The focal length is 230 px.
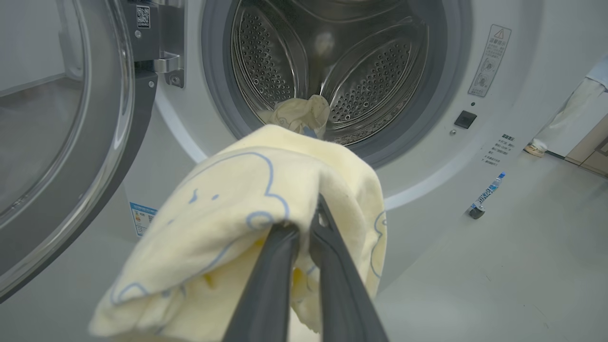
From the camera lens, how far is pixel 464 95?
303 mm

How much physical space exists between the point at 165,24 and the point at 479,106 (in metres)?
0.418

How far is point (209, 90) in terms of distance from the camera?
1.066ft

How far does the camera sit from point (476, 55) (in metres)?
0.276

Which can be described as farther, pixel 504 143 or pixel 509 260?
pixel 509 260

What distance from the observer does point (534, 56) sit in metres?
0.257

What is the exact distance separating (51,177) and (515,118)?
51.5 cm

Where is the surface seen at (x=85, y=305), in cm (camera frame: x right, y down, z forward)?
(-40.8, 26.3, 40.8)

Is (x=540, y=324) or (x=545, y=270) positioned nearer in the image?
(x=540, y=324)

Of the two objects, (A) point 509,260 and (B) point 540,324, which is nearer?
(B) point 540,324

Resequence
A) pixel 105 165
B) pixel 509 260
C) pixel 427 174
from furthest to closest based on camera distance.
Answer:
pixel 509 260, pixel 427 174, pixel 105 165

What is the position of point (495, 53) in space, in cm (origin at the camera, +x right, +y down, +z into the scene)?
(23.1, -13.3, 27.2)

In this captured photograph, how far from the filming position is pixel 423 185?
0.376 m

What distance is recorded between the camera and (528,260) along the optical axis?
0.922 m

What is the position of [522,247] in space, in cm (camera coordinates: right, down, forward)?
(95.7, 36.6, 98.0)

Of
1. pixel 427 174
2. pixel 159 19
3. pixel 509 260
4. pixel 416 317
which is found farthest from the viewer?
pixel 509 260

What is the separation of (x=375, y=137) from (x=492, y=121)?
0.531 feet

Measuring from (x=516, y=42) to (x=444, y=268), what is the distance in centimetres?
72.2

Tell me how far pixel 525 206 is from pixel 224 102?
5.542 ft

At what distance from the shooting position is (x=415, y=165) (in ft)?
1.210

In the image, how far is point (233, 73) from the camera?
1.150 ft

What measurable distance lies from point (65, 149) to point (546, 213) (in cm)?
198.0

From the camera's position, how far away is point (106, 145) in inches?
7.18
